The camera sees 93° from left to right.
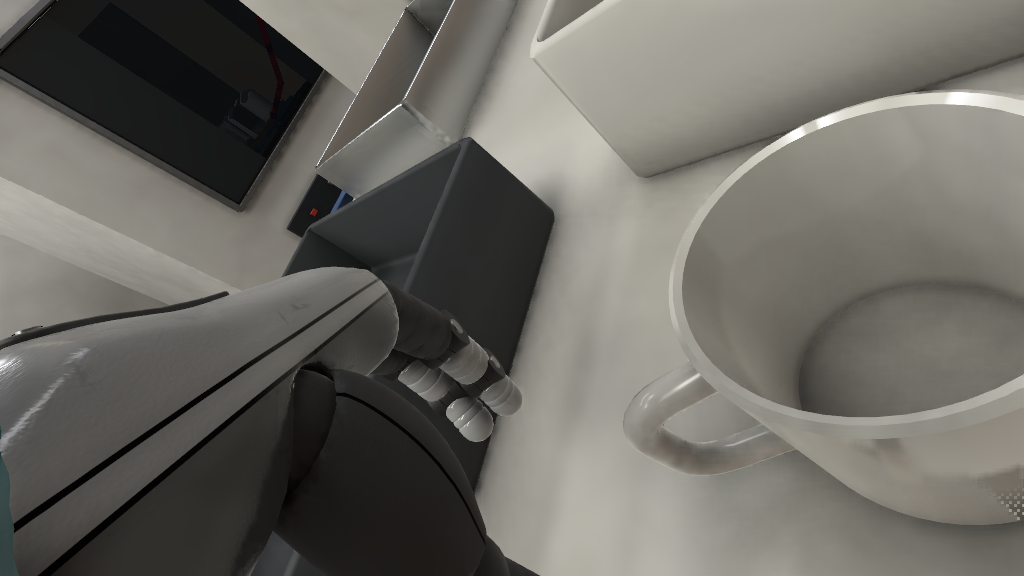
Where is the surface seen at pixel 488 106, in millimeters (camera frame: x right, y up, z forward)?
(-28, 213, 572)

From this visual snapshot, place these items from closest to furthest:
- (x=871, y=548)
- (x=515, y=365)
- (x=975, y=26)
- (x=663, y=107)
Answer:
(x=871, y=548)
(x=975, y=26)
(x=663, y=107)
(x=515, y=365)

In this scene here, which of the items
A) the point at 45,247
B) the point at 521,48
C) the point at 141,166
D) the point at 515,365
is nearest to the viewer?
the point at 515,365

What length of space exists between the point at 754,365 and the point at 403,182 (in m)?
0.292

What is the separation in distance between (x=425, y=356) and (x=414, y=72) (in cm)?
81.9

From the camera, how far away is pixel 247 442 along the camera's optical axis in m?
0.063

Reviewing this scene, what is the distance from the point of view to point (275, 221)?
3.014 metres

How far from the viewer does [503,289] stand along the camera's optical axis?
0.314 metres

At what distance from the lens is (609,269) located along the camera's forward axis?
0.295m

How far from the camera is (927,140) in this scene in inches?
4.75

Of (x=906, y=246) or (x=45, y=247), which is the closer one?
(x=906, y=246)

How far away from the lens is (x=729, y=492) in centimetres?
18.8

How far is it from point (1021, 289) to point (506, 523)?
0.745 ft

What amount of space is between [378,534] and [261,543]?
0.059 feet

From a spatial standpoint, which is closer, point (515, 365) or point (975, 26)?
point (975, 26)

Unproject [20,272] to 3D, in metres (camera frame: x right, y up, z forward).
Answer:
(-3.984, 0.126, 3.953)

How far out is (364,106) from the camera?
78.6 centimetres

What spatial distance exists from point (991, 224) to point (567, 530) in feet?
0.635

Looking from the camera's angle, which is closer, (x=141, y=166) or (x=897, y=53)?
(x=897, y=53)

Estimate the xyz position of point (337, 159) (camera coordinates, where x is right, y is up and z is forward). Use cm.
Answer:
(-23.9, 17.6, 66.8)

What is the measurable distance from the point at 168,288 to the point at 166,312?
3.988 m

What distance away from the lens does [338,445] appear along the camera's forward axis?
0.252ft

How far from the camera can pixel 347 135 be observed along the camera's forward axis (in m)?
0.760
